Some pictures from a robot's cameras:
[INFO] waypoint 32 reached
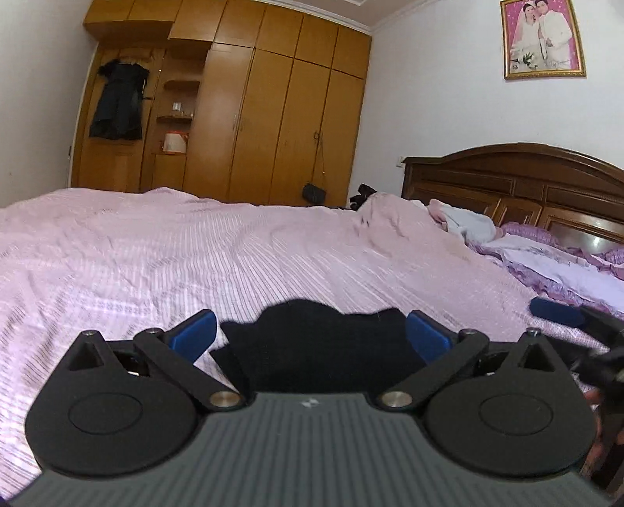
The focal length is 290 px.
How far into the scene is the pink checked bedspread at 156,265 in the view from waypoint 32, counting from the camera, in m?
0.56
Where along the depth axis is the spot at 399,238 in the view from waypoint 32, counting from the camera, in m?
1.22
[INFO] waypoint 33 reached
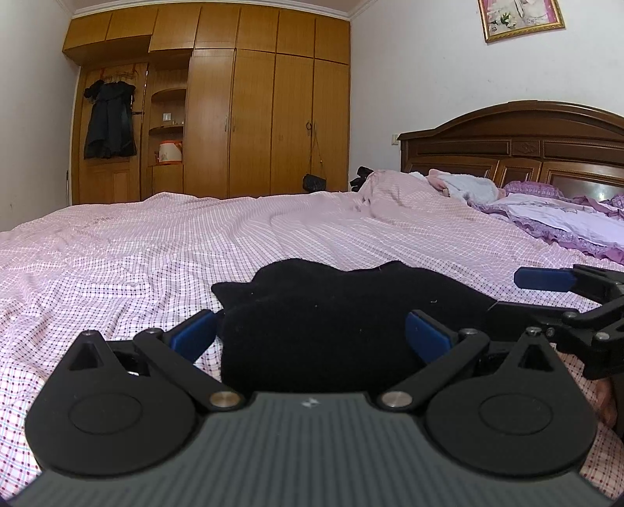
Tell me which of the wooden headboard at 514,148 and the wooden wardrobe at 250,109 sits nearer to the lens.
wooden headboard
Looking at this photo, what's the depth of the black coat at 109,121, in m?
2.75
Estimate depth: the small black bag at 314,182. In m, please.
2.99
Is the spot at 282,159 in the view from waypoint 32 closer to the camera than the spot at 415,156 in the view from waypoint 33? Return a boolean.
false
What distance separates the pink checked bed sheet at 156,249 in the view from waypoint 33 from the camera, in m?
0.56
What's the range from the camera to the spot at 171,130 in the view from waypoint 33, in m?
2.99
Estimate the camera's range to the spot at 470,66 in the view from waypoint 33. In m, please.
1.62
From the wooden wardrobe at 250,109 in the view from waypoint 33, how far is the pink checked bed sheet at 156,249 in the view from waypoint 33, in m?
2.58
